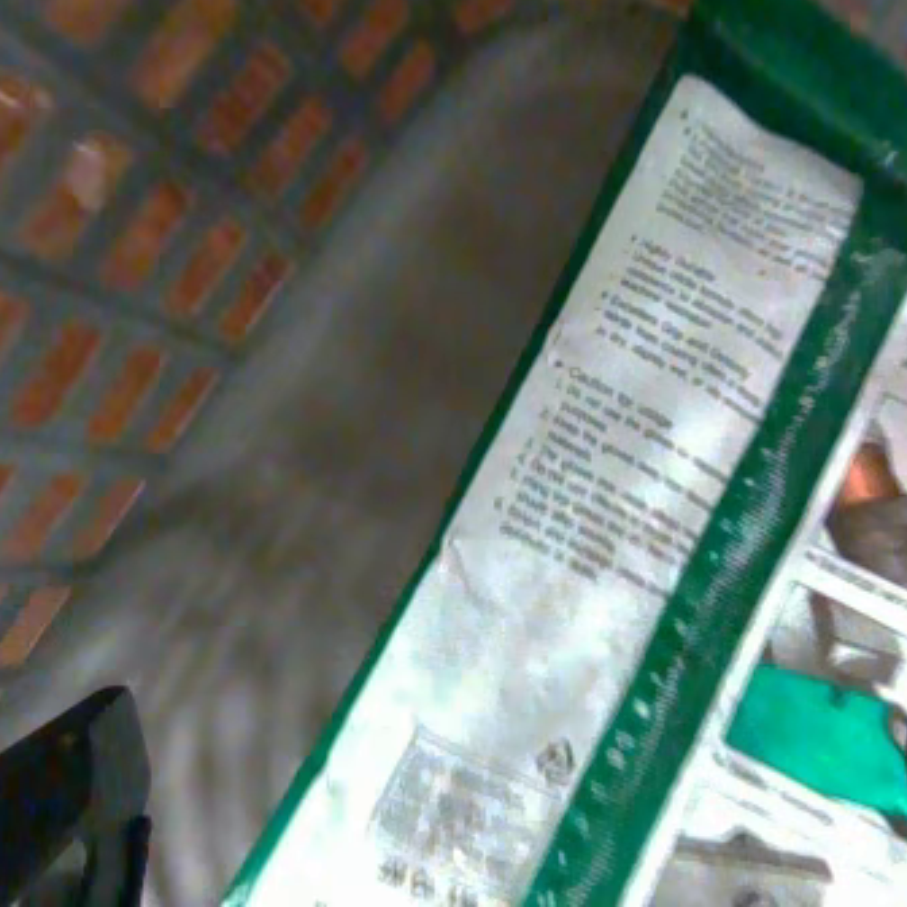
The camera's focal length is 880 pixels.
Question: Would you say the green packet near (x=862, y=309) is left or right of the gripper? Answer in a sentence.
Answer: Pretty sure it's right.

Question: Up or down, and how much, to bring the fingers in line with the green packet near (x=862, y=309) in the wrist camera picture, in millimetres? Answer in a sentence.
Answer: I'd say 9 mm up.

